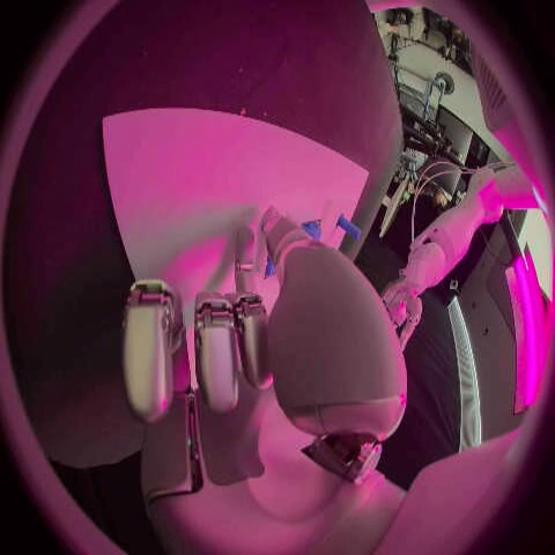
Between pixel 212,230 and pixel 316,155, the one lying at greater depth is pixel 316,155.
The camera depth at pixel 185,213 is 9 centimeters.
Ranking pixel 301,152 and pixel 180,257 by depth, the farther comes out as pixel 301,152.
Of pixel 175,274 and pixel 156,167, the one sitting further away is pixel 175,274.
As the crow flies, pixel 156,167 to pixel 316,155 is 15 centimeters.
distance from pixel 180,257 to pixel 212,230 is roughly 3 centimeters
